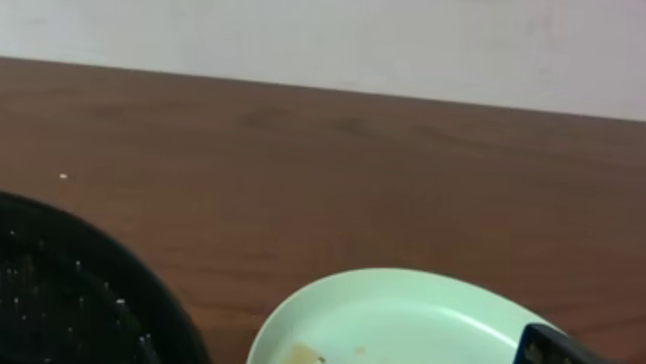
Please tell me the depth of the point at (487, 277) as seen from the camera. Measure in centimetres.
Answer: About 41.9 cm
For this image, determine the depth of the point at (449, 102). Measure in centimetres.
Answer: About 68.2 cm
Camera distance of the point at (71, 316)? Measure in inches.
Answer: About 12.0 in
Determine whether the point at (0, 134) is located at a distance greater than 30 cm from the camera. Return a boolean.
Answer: True
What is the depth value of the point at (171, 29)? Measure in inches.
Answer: About 22.8 in
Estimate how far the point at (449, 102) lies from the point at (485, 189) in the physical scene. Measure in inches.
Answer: About 7.1 in
